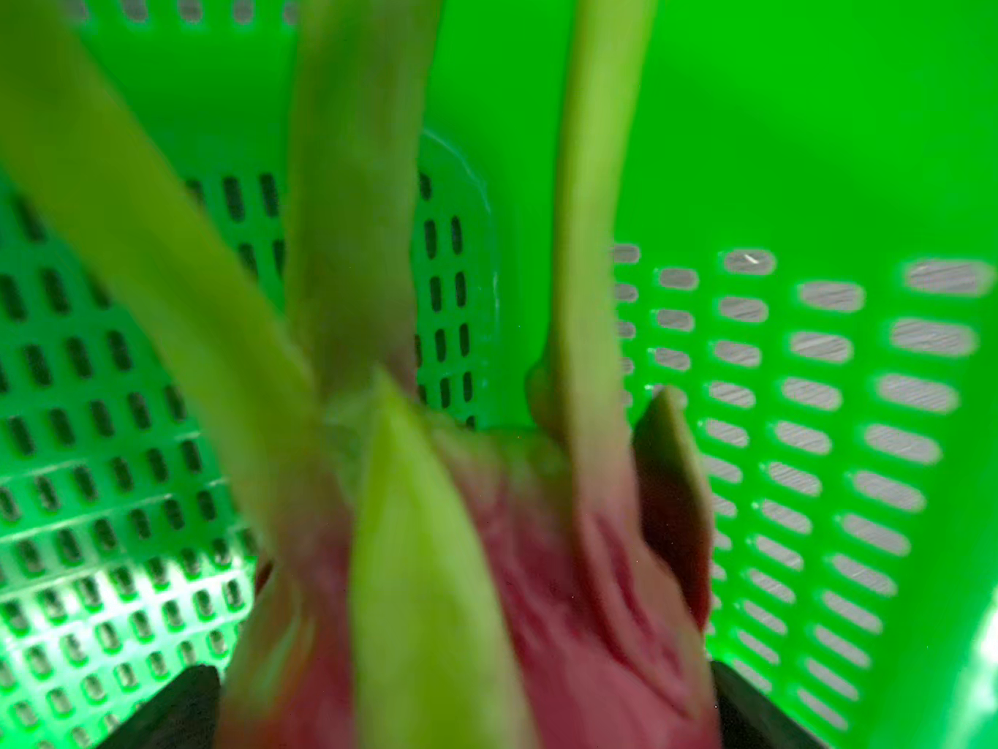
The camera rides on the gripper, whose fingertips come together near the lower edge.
(1) Forward gap along the gripper's axis between gripper tips and the green perforated basket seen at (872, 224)? No need to be exact.
Solution: For the fingertips to be even with the green perforated basket, the arm must advance 6 millimetres.
(2) left/right distance from the fingertips to the green perforated basket
No need to be exact.
Solution: Compared with the fingertips, the green perforated basket sits off to the side by 56 millimetres to the right.
(3) Where does the green perforated basket lie vertically with respect to the gripper's line of approach, according to the wrist camera? No need to be exact.
Solution: The gripper's vertical error to the green perforated basket, expressed in its own frame, is 80 millimetres up.
